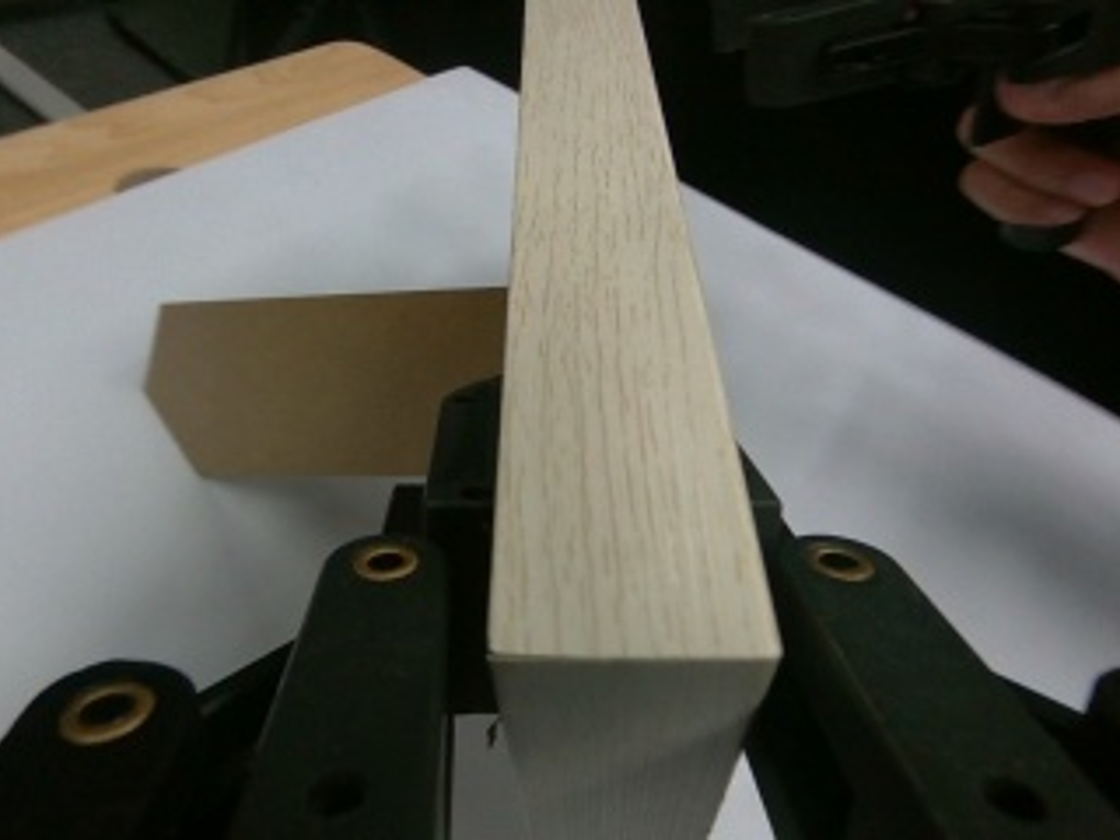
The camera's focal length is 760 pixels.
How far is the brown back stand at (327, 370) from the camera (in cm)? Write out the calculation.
True size ≈ 5.6 cm
Endpoints: (324, 295), (333, 473)
Size in the image = √((333 - 324)² + (473 - 295)²) = 178 px
Distance from the camera = focal length · true size / size in the image = 760 · 5.6 / 178 = 23.9 cm
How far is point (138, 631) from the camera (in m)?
0.229
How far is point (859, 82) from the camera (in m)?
0.218
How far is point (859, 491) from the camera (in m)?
0.348
